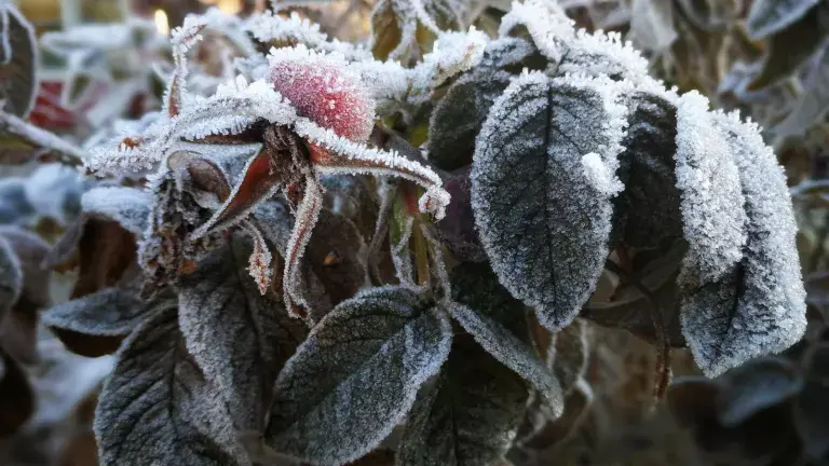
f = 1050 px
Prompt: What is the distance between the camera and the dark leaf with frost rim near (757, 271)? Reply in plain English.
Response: The depth at the dark leaf with frost rim near (757, 271) is 158 mm.

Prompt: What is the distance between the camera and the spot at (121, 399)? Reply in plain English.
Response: The depth at the spot at (121, 399) is 181 mm.

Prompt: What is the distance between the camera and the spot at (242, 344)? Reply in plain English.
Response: The depth at the spot at (242, 344) is 184 mm.

